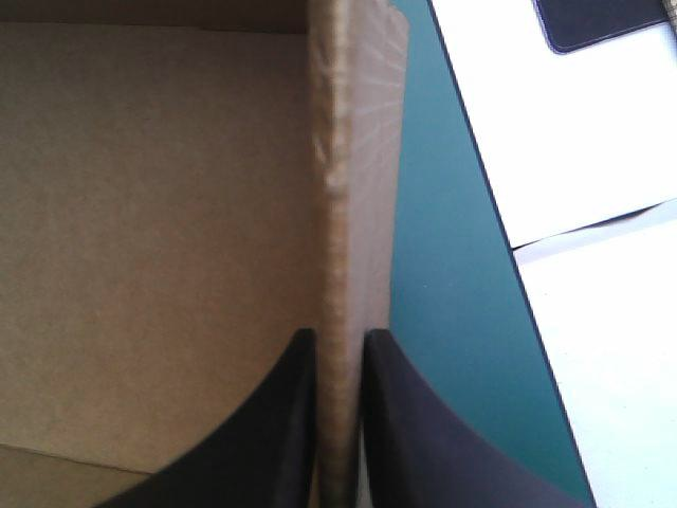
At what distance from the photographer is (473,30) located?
1.040ft

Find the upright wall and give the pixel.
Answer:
(353, 160)

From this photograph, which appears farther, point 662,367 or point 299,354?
point 662,367

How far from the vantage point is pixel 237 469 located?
6.7 cm

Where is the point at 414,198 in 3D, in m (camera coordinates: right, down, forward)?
(0.042, -0.017, 0.283)

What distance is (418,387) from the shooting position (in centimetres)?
9.2

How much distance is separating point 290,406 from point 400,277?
20.1 cm

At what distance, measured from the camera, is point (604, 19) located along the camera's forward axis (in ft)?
1.037

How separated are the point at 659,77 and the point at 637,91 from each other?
1.5 centimetres

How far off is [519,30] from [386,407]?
29.4cm

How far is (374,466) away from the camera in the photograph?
0.321 feet

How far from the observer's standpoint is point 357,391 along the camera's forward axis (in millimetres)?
101

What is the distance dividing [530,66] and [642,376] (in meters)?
0.196

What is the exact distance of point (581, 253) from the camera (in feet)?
1.037

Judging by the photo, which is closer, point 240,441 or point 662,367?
point 240,441

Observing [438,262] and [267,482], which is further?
[438,262]

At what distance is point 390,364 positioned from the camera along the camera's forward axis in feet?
0.327

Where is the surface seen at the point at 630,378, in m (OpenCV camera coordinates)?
(0.174, 0.088, 0.313)
